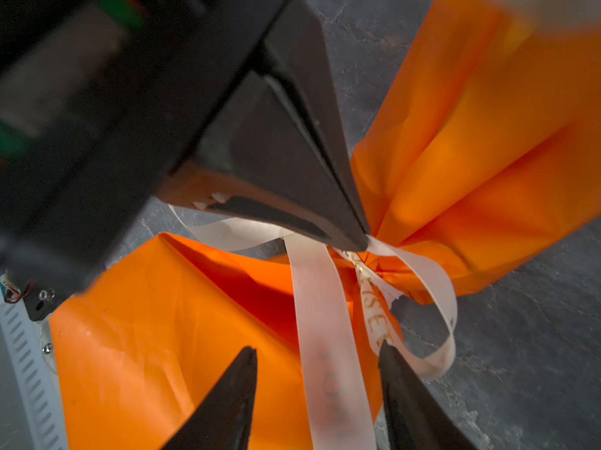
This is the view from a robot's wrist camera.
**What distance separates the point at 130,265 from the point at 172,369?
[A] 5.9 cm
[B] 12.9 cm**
[A]

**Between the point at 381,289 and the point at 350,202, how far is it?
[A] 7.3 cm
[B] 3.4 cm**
[A]

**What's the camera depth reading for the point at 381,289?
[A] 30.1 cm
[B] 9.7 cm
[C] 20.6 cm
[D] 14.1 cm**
[D]

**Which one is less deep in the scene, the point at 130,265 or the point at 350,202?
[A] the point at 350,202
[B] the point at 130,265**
[A]

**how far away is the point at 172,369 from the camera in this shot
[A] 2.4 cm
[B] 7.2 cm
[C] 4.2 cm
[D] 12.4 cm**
[D]

